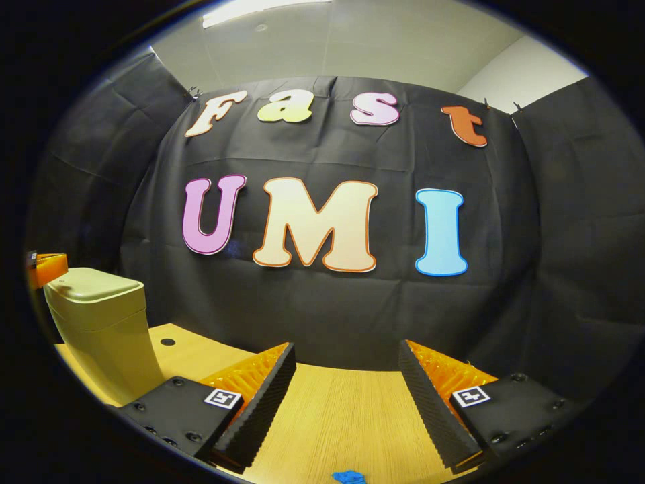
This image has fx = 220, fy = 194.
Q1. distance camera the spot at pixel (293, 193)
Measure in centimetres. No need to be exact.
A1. About 59 centimetres from the camera.

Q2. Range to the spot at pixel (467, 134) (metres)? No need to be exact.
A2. Somewhere near 0.63 metres.

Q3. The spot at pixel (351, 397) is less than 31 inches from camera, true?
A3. yes

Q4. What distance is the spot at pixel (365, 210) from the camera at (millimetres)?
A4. Depth: 557 millimetres.

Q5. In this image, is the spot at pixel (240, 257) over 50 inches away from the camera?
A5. no

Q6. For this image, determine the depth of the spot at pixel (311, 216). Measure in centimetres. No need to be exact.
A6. That's 57 centimetres.

